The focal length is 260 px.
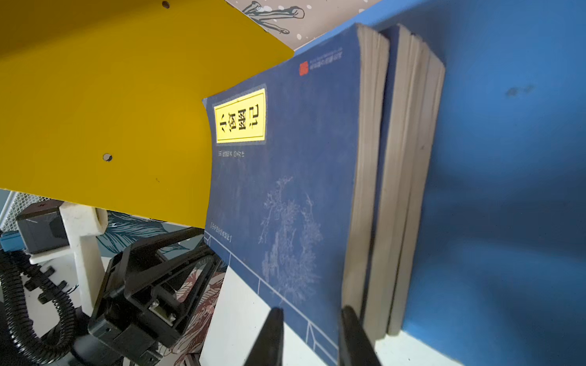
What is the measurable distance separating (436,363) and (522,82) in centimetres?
23.0

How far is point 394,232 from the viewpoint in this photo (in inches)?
4.55

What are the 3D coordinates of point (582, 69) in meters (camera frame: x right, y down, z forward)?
(0.107, -0.039, 0.089)

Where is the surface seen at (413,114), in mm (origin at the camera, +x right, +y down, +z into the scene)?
(55, -29, 116)

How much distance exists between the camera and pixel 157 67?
225mm

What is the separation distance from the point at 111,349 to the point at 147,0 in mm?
273

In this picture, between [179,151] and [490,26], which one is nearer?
[490,26]

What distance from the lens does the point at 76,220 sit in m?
0.211

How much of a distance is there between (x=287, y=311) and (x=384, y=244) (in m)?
0.053

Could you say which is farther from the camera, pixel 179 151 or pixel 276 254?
pixel 179 151

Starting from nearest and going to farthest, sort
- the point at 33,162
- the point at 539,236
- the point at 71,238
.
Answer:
1. the point at 539,236
2. the point at 33,162
3. the point at 71,238

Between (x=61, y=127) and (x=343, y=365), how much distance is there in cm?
23.0

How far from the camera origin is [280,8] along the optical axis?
1.803ft

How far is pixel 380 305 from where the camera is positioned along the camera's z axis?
113 millimetres

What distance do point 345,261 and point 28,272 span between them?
25.3cm

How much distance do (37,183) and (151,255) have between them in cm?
11.7

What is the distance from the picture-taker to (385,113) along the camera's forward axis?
10.5 centimetres

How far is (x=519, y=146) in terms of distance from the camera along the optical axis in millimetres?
101

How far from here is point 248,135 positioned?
0.600ft

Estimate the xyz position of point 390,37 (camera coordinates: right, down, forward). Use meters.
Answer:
(0.040, -0.056, 0.103)

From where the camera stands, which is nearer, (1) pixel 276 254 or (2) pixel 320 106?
(2) pixel 320 106

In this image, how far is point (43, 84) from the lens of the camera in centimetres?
19.0

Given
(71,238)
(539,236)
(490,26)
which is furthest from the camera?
(71,238)
